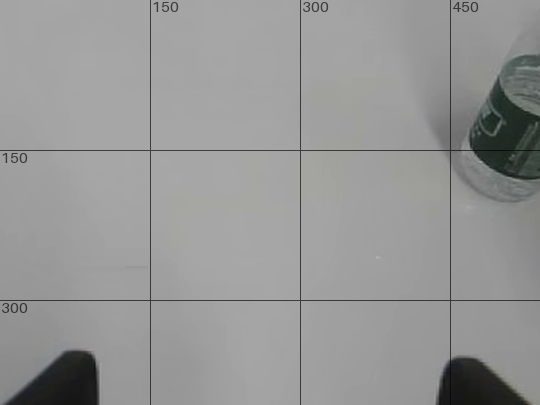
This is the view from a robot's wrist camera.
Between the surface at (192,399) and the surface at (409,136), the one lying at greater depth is the surface at (409,136).
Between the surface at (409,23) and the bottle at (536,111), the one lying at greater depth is the surface at (409,23).
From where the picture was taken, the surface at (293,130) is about 49.7 centimeters away.
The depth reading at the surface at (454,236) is 44.9 centimeters.
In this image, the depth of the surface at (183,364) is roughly 37.3 centimeters.
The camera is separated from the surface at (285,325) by 39.4 centimeters.
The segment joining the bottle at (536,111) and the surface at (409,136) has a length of 12.8 centimeters.
